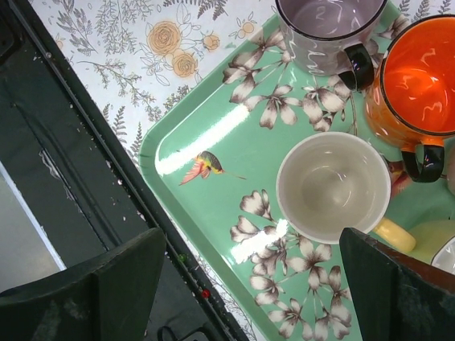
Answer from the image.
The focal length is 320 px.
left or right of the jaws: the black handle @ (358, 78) Right.
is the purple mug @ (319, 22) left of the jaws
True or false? False.
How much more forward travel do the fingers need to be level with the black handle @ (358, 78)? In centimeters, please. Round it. 15 centimetres.
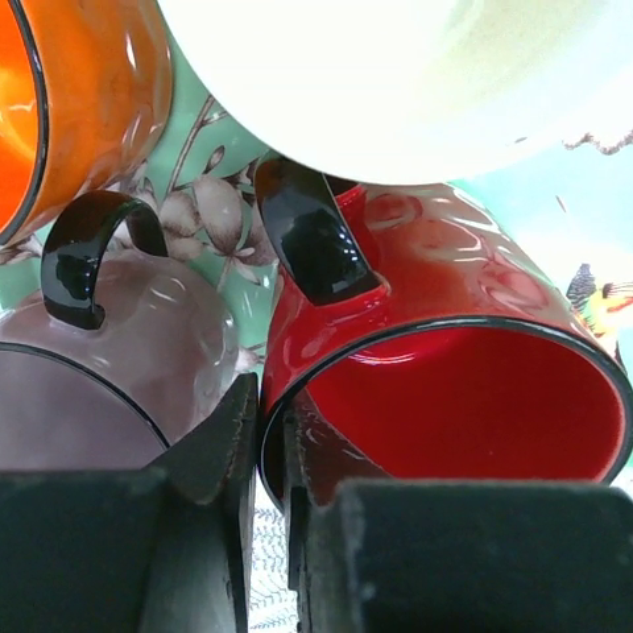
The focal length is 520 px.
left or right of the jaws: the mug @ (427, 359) Right.
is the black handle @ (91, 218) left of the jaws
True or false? True.
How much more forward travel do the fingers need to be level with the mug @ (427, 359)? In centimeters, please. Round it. 3 centimetres.
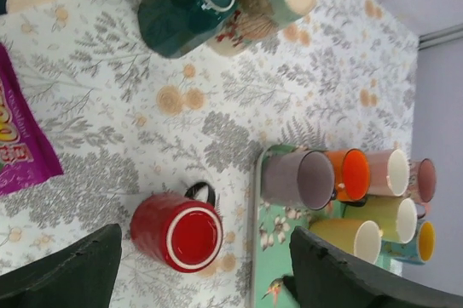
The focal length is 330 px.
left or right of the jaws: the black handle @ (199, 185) Left.
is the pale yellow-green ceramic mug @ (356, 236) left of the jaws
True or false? False.
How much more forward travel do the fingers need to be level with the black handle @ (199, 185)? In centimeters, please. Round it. 23 centimetres.
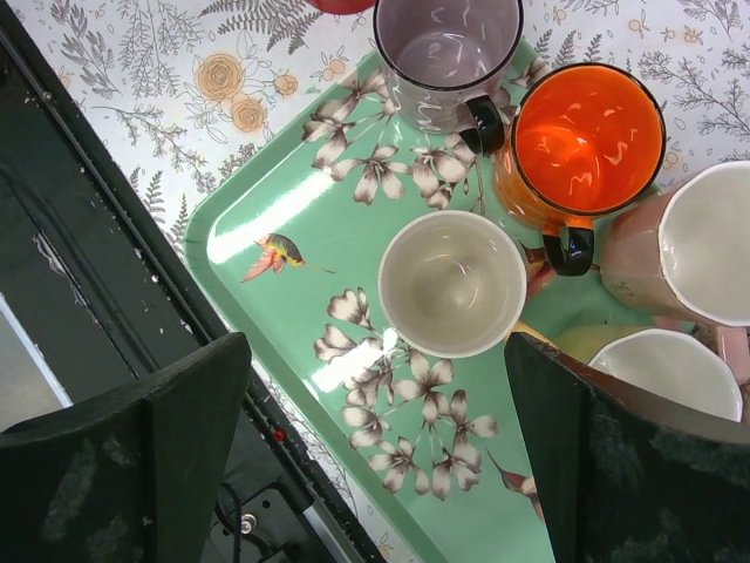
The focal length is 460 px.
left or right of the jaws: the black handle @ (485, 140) Right.
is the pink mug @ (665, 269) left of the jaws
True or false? False.
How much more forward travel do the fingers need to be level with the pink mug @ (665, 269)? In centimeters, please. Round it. 7 centimetres.
